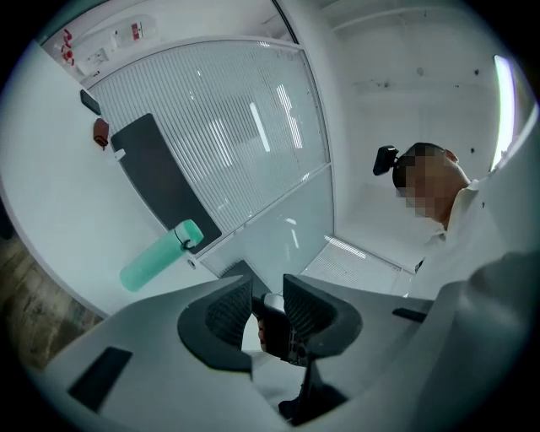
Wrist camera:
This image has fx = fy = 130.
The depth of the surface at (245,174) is 830 millimeters.
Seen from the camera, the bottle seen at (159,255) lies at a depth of 208 millimeters.
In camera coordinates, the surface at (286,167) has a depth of 1012 millimeters.
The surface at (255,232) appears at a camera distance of 1025 millimeters.
